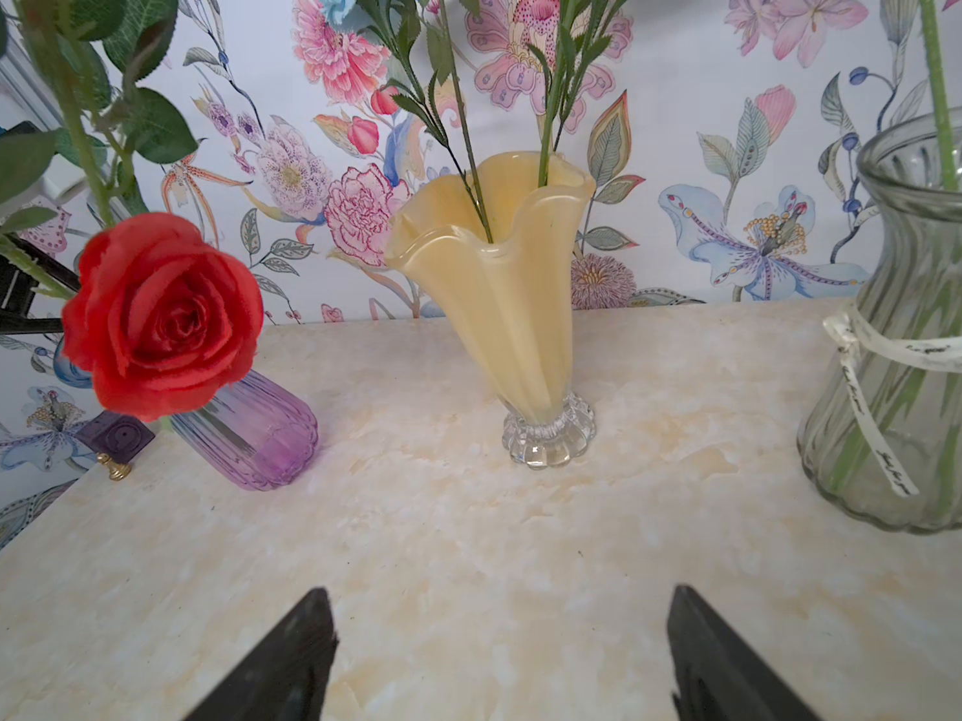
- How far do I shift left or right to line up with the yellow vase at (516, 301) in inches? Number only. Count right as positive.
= 0.4
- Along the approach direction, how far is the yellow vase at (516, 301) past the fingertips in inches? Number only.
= 8.1
